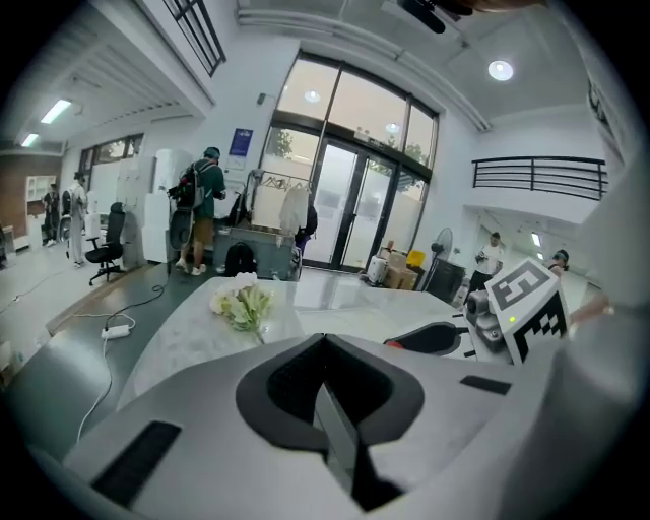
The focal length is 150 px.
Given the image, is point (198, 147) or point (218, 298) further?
point (198, 147)

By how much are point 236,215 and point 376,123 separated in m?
3.23

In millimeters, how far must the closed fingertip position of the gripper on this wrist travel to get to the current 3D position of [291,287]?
454

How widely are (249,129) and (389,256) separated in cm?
334.7

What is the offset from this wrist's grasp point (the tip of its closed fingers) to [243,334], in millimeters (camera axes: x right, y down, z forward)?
(-176, 103, 169)

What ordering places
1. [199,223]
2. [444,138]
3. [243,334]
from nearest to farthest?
[243,334], [199,223], [444,138]

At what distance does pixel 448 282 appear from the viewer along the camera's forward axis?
9.187ft

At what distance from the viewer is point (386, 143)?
262.8 centimetres

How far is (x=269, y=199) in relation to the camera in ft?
8.12

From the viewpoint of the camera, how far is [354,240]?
10.340 feet

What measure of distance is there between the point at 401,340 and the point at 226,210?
8.768 ft

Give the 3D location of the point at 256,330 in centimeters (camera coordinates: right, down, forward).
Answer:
(-14.6, 15.4, 29.9)

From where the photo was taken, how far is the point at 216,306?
0.29m

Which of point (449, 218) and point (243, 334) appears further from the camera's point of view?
point (449, 218)

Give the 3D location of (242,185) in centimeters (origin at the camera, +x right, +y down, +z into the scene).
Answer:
(-126.8, -115.2, 207.7)

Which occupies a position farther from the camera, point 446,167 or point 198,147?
point 446,167

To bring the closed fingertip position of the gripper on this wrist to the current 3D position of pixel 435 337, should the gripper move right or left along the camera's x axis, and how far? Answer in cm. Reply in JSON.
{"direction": "right", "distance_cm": 12.2}

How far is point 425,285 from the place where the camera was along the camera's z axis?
285.9 centimetres

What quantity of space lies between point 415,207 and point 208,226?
13.279 feet

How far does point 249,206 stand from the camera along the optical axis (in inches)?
87.80

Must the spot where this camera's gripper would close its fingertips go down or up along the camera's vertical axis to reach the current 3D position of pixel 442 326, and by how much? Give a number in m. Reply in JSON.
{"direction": "down", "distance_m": 0.026}

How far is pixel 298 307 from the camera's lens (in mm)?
434

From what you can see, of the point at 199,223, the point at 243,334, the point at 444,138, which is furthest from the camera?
the point at 444,138

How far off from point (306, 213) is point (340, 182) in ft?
3.44

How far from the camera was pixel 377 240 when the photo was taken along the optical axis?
10.660 ft

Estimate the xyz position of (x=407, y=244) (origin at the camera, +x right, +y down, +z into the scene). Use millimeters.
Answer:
(2042, -378, 3476)

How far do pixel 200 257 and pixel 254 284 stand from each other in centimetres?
197.7
